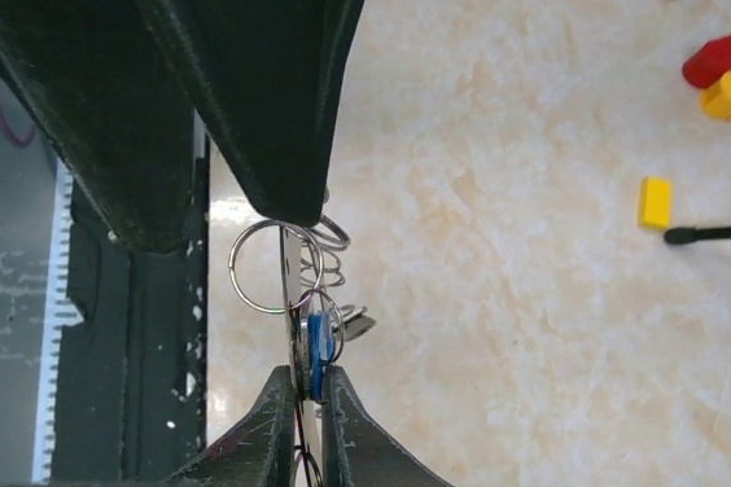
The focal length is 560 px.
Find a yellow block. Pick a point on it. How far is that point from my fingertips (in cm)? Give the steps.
Where the fingertips would meet: pixel (313, 379), depth ≈ 14.9 cm
Yellow block: pixel (653, 214), depth ≈ 53.9 cm
Forward = object depth - fingertip depth = 53.9 - 14.9 = 39.0 cm
Right of the fingertips ≈ 32.0 cm
Down from the fingertips ≈ -10.5 cm
Distance = √(forward² + right² + down²) = √(39.0² + 32.0² + (-10.5)²) = 51.5 cm
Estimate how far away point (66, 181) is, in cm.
49.0
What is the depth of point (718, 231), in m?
0.501
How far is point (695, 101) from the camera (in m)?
0.590
